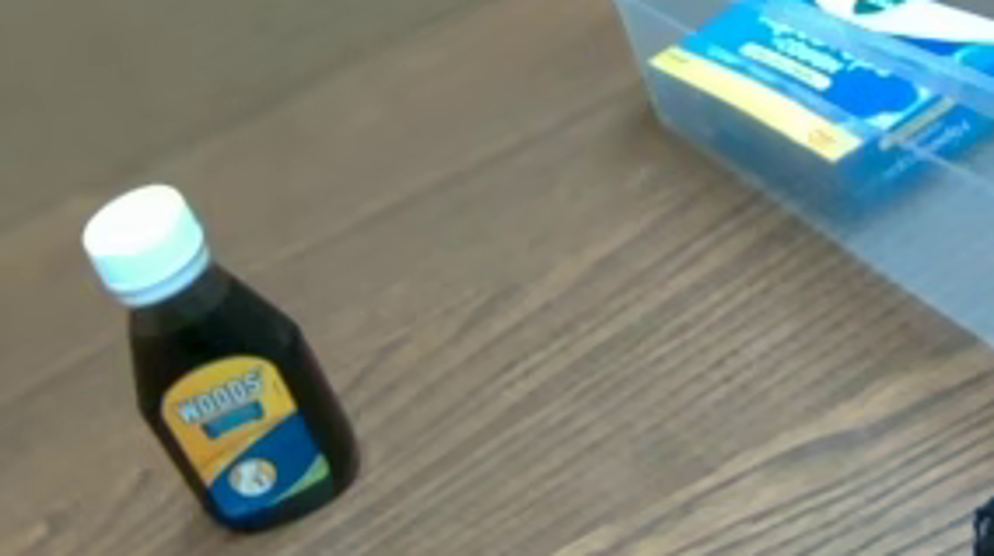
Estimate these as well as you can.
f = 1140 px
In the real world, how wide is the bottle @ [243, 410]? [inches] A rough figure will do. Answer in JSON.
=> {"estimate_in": 2}
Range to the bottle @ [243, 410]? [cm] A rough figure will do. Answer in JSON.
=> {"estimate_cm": 33}
